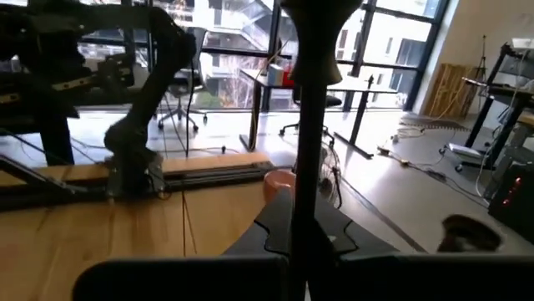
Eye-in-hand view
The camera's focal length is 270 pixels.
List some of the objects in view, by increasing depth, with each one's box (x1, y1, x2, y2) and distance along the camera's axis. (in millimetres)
black computer tower: [489, 164, 534, 243]; 2160 mm
red box: [282, 70, 295, 87]; 2329 mm
white desk: [239, 69, 397, 159]; 2977 mm
black tripod: [475, 35, 486, 112]; 5035 mm
wooden crate: [423, 64, 476, 120]; 5109 mm

